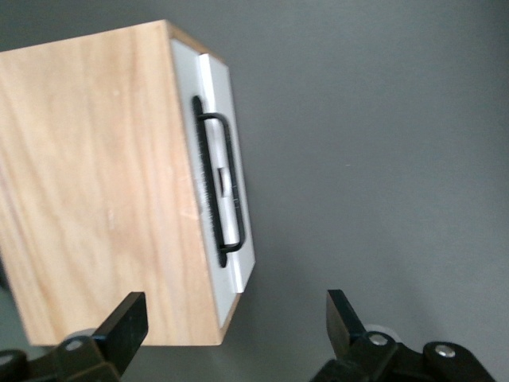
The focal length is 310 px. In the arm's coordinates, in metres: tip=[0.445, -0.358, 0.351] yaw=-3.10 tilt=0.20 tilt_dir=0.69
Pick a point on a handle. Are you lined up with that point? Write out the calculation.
Handle: pixel (218, 183)
Spot straight below the gripper: (284, 187)
Offset right in the picture ≈ -0.074 m
Offset up in the picture ≈ 0.030 m
Picture right, in the arm's axes = (cos(yaw), sin(yaw)) = (cos(-3.10), sin(-3.10)) = (-0.999, -0.042)
Picture up, in the arm's axes = (-sin(yaw), cos(yaw)) = (0.042, -0.999)
Move = offset right × picture right + offset up × picture up = -0.074 × (-0.999, -0.042) + 0.030 × (0.042, -0.999) = (0.075, -0.027) m
Goal = tip + move = (0.445, -0.358) + (0.075, -0.027) = (0.520, -0.385) m
Distance to move = √(0.075² + (-0.027)²) = 0.080 m
Lined up (within 0.02 m)? 0.080 ≥ 0.02, so no
